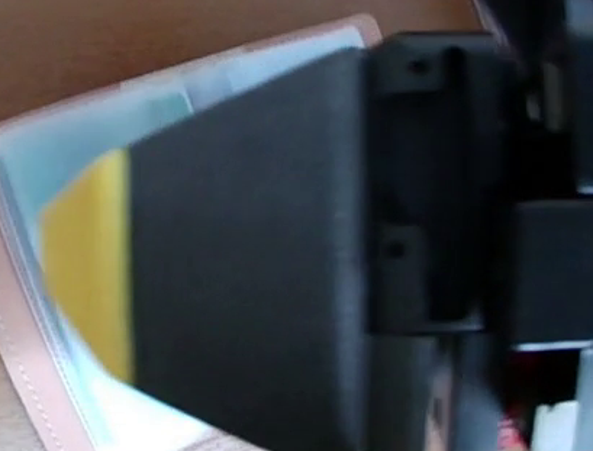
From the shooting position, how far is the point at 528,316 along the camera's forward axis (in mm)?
74

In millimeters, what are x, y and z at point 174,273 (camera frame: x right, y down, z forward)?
(-16, 7, 81)

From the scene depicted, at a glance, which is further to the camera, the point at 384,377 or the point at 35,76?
the point at 35,76

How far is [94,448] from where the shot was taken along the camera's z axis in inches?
6.20

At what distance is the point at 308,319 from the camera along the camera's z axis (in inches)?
3.03

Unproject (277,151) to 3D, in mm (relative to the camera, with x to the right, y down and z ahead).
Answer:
(-2, -9, 77)

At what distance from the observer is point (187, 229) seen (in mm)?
81

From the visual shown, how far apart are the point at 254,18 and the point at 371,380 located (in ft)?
0.45

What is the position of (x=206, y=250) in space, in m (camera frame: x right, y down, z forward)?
(-0.012, 0.003, 0.080)

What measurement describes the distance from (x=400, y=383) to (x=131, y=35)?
0.13 meters

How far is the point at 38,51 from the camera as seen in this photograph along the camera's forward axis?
152 mm

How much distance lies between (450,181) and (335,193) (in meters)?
0.02

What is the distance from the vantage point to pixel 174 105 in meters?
0.17

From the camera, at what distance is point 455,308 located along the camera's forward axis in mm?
85

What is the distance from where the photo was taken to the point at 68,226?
9.4 cm

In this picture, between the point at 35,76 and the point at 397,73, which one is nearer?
the point at 397,73

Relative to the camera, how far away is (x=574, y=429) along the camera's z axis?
0.08 m

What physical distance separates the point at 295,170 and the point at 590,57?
0.04m

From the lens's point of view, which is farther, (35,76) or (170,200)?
(35,76)

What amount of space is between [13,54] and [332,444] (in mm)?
131

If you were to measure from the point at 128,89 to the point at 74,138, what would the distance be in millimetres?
21
